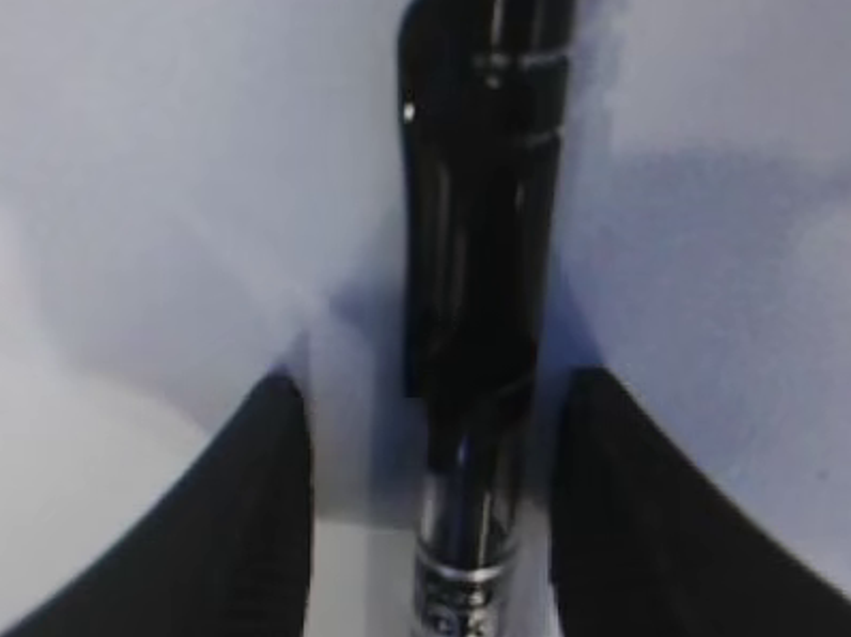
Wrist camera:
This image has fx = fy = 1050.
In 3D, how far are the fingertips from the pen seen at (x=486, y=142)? Something like 0.040 metres.
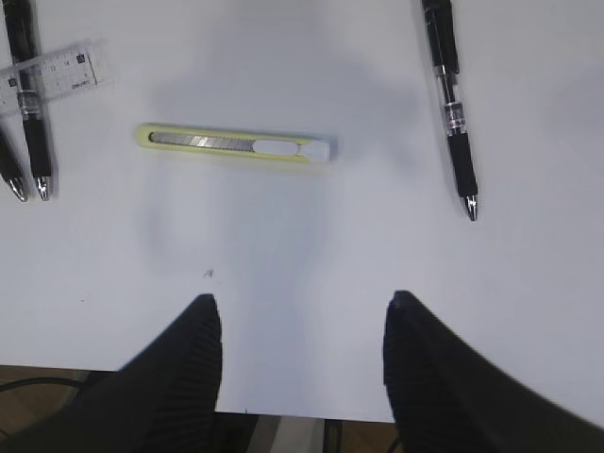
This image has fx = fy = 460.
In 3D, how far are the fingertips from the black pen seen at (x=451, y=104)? Something like 0.201 metres.
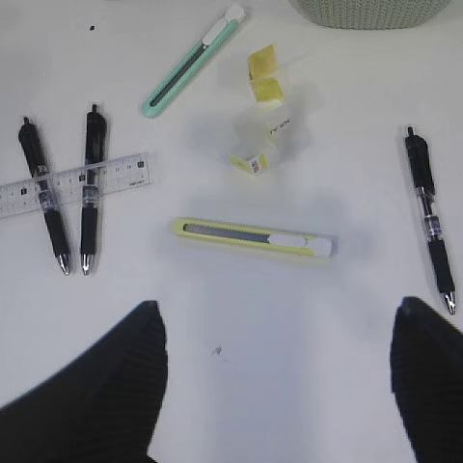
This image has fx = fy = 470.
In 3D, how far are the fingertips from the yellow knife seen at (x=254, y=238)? Something like 0.248 metres.
